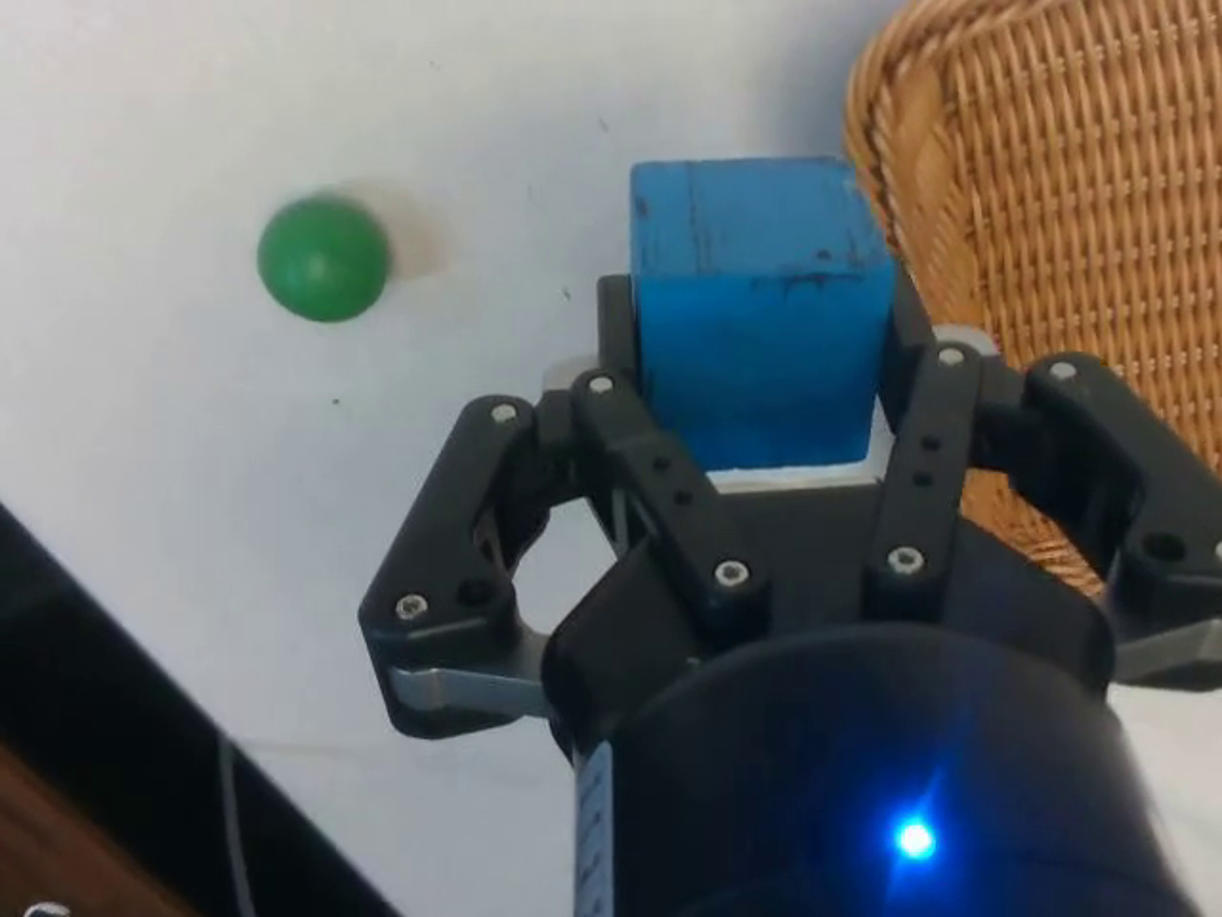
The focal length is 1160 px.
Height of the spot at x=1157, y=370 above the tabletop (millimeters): 16
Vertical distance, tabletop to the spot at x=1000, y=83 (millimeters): 15
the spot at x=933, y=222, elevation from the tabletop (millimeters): 38
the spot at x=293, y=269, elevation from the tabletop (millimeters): 38
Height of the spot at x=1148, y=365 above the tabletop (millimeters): 16
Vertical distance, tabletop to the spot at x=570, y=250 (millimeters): 0
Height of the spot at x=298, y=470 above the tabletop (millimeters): 0
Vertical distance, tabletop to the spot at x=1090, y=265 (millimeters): 16
